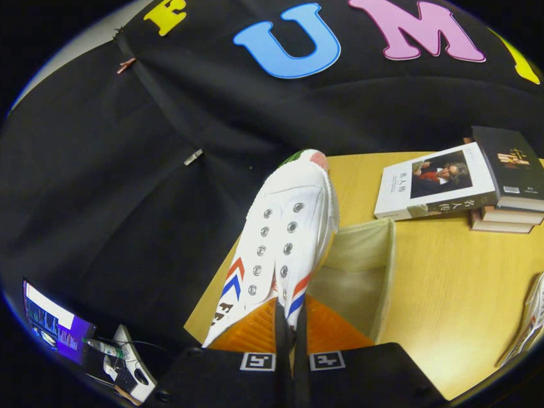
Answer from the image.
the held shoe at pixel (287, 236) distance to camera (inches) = 5.8
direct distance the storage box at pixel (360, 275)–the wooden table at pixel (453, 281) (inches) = 7.6
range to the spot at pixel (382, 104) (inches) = 21.6
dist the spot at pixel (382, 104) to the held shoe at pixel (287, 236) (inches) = 26.3
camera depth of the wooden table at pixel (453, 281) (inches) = 9.8
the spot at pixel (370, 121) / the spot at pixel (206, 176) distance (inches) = 33.5
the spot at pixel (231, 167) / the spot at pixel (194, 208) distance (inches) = 12.3
